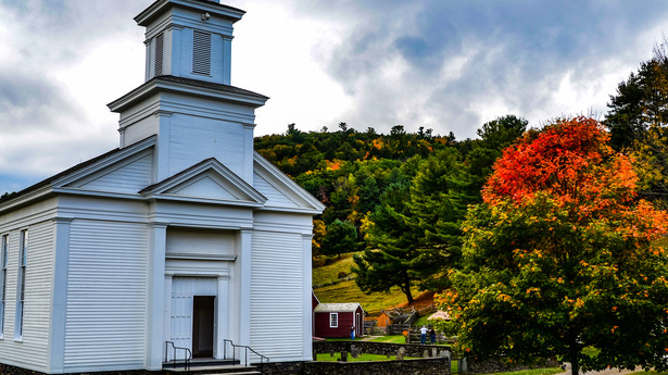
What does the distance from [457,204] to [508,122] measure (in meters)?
13.6

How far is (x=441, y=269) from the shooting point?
6082 cm

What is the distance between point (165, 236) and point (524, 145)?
30.3m

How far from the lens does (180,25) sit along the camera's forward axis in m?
28.2

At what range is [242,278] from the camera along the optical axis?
26.7 metres

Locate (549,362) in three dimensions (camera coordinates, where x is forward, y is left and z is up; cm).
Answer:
(3536, -1138, -925)

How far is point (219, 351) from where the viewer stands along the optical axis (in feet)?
86.1

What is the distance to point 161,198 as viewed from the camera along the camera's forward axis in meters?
25.0

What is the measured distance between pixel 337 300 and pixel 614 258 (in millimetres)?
62934

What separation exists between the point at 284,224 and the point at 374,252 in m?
37.1

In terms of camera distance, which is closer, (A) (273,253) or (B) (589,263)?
(B) (589,263)

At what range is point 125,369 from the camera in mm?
24346

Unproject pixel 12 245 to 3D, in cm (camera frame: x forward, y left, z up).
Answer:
(2784, 1296, -232)

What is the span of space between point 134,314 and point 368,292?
152 ft

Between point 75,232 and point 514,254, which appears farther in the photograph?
point 75,232

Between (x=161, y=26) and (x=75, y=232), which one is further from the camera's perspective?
(x=161, y=26)

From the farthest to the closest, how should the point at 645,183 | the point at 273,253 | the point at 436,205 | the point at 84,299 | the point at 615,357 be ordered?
the point at 436,205 → the point at 645,183 → the point at 273,253 → the point at 84,299 → the point at 615,357

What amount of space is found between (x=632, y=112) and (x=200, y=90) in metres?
54.3

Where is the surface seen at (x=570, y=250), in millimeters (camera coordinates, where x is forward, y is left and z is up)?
(18027, -6400, -1704)

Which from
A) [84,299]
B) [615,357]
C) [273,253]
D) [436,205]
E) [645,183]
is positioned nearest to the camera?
[615,357]

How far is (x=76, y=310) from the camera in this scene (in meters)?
23.8

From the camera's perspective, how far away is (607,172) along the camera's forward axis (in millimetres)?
21926

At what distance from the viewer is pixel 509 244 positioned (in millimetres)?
18450
